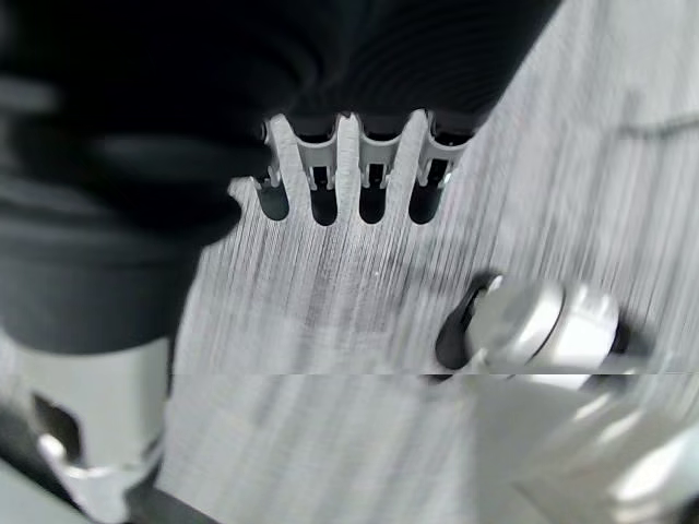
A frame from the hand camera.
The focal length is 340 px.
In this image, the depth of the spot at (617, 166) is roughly 21.7 inches.
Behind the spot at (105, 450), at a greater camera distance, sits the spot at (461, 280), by 20.3 inches.
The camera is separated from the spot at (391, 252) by 23.2 inches.
